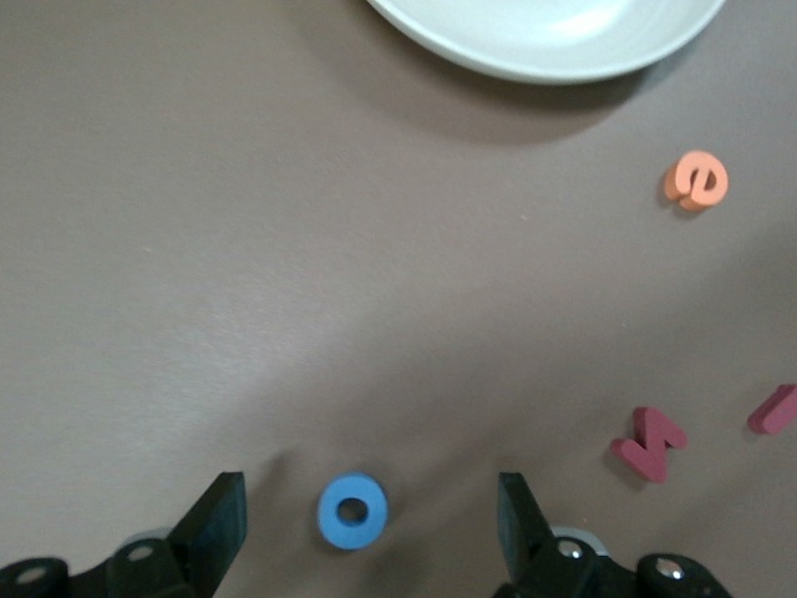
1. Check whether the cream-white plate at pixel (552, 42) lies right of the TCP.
yes
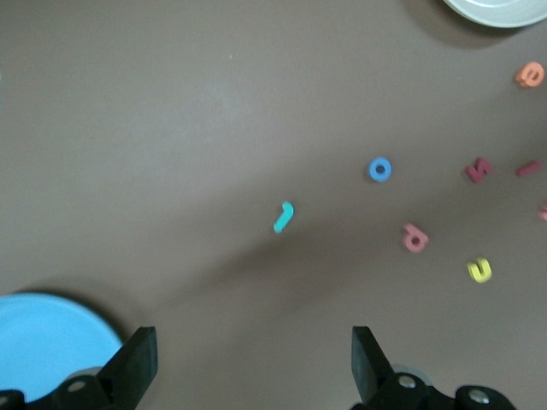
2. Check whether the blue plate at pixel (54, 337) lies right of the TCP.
no
